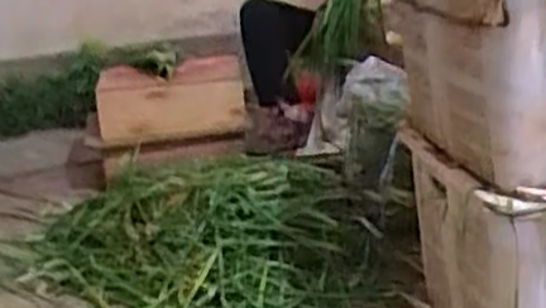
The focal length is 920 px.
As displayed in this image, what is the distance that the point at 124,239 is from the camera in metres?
1.936

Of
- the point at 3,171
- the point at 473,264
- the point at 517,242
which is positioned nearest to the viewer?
the point at 517,242

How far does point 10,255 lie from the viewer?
84.88 inches

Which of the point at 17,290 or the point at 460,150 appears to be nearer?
the point at 460,150

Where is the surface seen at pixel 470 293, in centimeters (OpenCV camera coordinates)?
(32.2, 22.8, 147.5)

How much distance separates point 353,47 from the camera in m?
2.481

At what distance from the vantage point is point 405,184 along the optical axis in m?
1.896

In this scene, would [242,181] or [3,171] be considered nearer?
[242,181]

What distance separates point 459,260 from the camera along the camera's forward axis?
146.9cm

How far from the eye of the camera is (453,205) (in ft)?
4.560

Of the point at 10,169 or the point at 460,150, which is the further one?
the point at 10,169

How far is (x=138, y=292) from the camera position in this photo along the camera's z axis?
71.84 inches

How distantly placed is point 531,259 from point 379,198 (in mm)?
701

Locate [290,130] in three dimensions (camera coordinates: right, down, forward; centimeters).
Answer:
(5.1, -6.8, 267.1)

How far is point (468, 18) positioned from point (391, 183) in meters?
0.803

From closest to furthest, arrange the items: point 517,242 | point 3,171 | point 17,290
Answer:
point 517,242 < point 17,290 < point 3,171

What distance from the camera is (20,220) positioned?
7.861ft

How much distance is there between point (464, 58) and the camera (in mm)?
1252

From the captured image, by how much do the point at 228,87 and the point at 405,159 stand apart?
69.0cm

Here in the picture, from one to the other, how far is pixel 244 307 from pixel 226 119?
2.618ft

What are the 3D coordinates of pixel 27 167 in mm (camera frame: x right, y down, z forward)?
(-710, 37, 2768)

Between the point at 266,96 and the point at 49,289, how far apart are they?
3.408 ft

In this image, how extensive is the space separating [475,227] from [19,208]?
146.2 cm
